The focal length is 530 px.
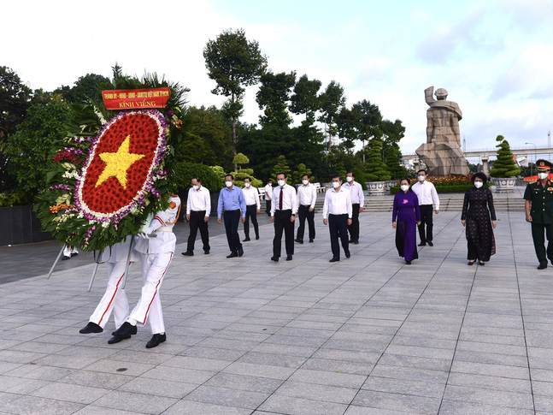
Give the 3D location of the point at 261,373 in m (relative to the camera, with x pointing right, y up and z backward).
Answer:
(-0.12, -1.34, -4.26)

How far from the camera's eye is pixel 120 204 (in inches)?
184

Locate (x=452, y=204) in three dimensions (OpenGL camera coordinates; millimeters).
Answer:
(7968, 155, -23945)

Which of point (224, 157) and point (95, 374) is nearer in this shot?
point (95, 374)

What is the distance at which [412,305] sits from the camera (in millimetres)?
6491

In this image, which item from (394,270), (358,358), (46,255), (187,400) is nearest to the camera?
(187,400)

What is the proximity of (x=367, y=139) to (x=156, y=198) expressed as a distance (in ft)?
206

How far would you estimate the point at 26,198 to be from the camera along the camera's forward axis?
53.3 feet

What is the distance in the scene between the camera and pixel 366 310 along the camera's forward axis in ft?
20.8

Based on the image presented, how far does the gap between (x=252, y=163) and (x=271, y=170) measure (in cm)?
250

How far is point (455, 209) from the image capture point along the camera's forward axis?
23.3 m

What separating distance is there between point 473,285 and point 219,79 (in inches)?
1400

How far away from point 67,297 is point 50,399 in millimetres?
4020

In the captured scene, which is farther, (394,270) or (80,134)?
(394,270)

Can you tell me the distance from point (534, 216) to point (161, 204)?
22.6 feet

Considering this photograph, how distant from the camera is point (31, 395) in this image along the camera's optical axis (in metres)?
3.89

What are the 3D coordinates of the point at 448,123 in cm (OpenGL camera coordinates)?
(1069, 521, -3293)

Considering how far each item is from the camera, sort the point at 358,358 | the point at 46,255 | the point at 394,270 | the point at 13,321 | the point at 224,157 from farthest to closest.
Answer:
the point at 224,157, the point at 46,255, the point at 394,270, the point at 13,321, the point at 358,358

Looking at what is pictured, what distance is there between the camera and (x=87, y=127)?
16.9ft

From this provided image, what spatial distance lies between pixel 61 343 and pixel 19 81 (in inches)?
560

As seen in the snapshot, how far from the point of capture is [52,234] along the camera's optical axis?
4958mm

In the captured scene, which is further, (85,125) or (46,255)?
(46,255)

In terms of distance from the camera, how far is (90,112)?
202 inches
